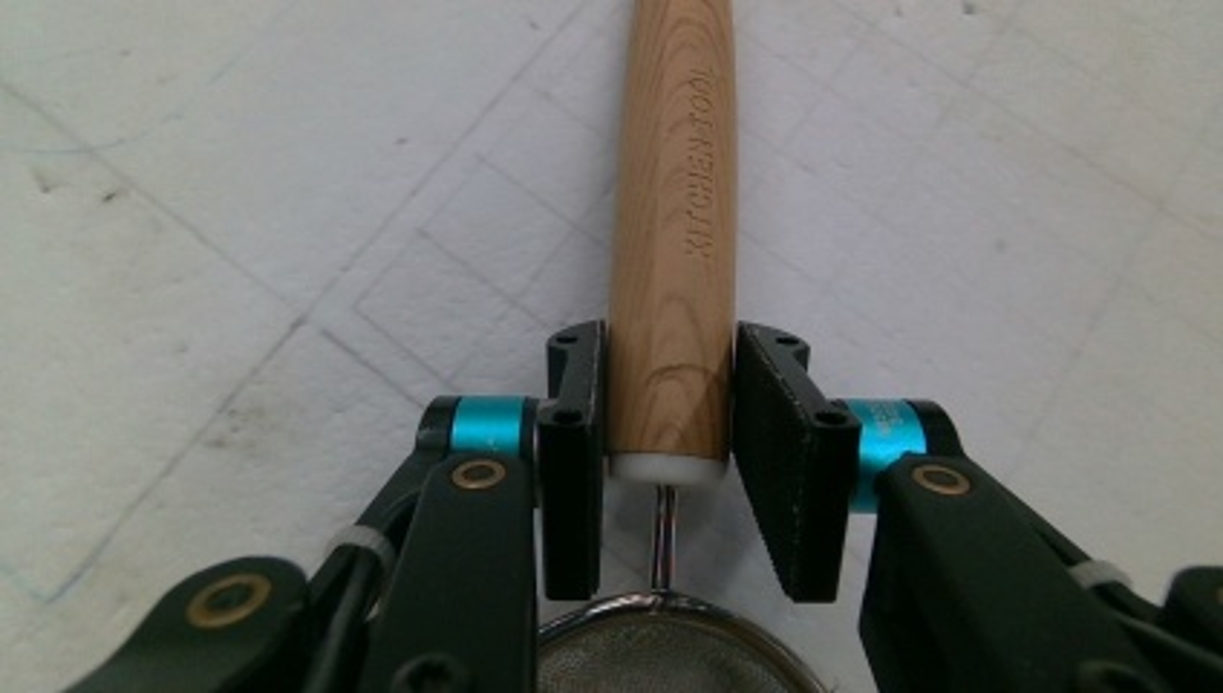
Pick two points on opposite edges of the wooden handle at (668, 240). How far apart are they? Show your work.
Physical span ≈ 1.8 cm
Opposite edges: (616, 239), (734, 243)
Apparent span = √((734 − 616)² + (243 − 239)²) = 118 px
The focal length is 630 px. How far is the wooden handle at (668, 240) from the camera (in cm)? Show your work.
Depth = focal length × physical span / apparent span = 630 × 1.8 / 118 = 9.6 cm
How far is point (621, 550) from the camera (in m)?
0.099
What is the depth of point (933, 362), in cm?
12.4
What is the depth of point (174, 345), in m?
0.119
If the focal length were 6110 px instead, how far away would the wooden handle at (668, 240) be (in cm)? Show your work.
Depth = focal length × physical span / apparent span = 6110 × 1.8 / 118 = 93.2 cm
